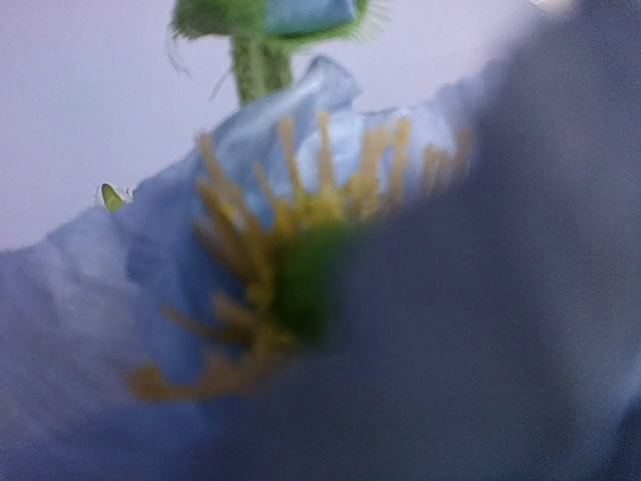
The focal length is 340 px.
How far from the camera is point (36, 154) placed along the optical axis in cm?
31.4

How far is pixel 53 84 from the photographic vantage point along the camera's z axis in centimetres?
30.8

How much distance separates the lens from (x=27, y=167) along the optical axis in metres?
0.311

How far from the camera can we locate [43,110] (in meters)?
0.309

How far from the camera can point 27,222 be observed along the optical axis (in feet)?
1.041
